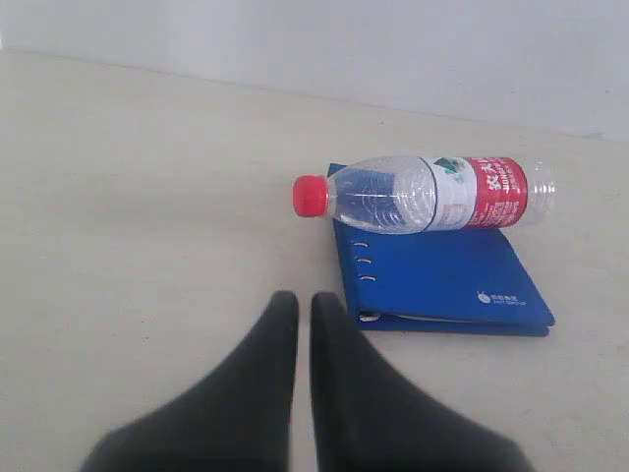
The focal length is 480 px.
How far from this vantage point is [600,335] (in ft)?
1.191

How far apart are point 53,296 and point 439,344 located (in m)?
0.269

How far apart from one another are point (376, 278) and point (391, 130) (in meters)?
0.301

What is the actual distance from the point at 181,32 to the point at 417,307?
18.53 inches

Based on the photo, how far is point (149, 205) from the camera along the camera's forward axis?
431 mm

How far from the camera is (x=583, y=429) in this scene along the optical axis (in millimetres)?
299

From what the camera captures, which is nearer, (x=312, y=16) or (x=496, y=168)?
(x=496, y=168)

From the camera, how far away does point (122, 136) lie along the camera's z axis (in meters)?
0.520

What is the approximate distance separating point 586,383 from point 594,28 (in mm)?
458

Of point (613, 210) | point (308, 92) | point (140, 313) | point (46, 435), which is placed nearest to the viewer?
point (46, 435)

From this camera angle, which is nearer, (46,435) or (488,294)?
(46,435)

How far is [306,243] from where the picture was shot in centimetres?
41.1

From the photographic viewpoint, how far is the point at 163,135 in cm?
53.2

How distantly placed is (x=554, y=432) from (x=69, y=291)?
0.328m

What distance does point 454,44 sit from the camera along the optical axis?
612 millimetres

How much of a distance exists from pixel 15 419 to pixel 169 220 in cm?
18.9

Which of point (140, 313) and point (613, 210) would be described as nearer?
point (140, 313)

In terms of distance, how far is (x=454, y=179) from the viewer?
0.337 metres

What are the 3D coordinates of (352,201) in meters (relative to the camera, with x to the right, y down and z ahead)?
(0.027, -0.009, 0.325)

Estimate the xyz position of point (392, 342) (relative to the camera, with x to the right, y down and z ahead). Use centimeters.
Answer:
(5.5, 8.9, 33.6)

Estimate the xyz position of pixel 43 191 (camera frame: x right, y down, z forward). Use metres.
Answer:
(-0.236, -0.020, 0.429)

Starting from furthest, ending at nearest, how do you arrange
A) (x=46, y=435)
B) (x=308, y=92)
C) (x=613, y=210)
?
(x=308, y=92), (x=613, y=210), (x=46, y=435)

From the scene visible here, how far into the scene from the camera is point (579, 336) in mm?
360
